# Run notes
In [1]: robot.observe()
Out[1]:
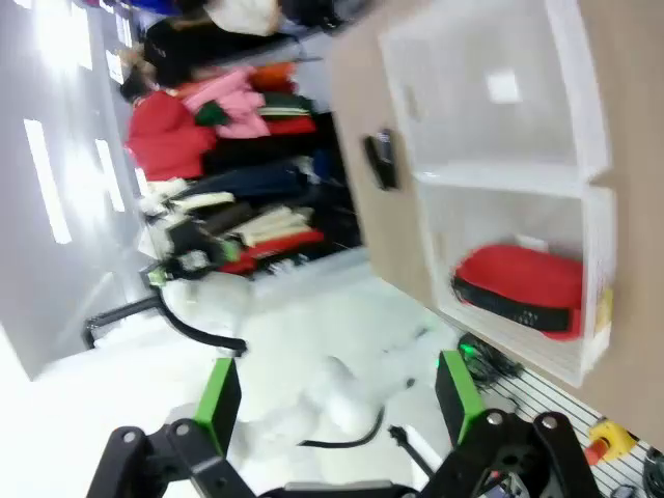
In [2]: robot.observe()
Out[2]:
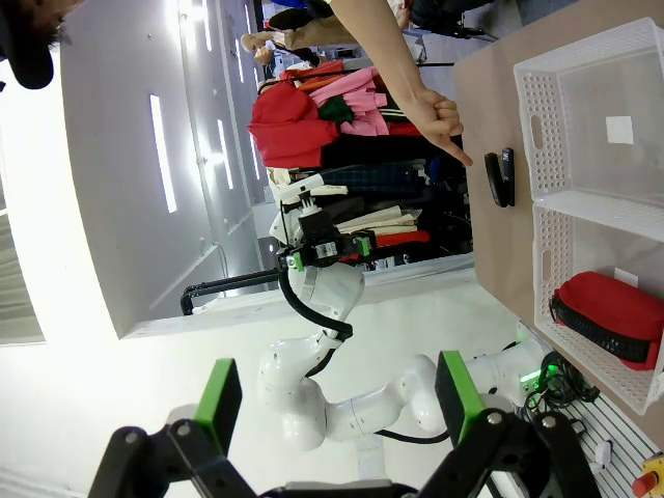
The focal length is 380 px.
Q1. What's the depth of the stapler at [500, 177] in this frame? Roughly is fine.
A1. 27 in

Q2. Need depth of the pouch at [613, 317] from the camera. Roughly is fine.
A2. 14 in

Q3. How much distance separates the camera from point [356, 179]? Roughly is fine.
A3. 72 in

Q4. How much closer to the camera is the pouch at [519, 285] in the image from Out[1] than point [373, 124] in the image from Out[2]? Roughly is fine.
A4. 51 in

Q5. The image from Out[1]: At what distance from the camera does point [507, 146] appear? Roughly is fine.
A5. 17 in

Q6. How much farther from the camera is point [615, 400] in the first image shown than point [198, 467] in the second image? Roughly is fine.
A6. 10 in

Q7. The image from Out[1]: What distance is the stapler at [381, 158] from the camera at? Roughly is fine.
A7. 28 in

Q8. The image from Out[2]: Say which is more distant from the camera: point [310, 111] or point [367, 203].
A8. point [367, 203]

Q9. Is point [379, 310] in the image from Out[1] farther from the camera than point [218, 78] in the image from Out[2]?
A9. no

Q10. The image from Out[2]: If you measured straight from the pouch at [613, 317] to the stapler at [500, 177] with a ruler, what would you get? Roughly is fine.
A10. 16 in

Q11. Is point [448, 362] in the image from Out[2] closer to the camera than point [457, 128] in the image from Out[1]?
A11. yes

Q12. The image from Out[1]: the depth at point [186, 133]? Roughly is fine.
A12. 59 in

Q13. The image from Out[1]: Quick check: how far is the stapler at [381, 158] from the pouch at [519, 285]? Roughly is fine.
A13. 16 in

